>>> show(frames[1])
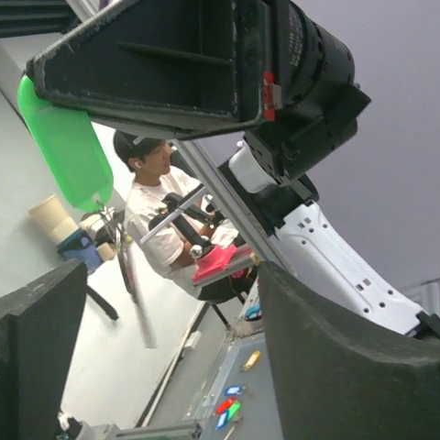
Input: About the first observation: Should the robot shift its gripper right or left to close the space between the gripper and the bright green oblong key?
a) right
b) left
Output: b)
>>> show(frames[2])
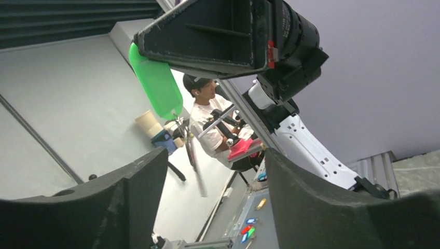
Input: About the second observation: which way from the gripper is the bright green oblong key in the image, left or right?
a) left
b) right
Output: a)
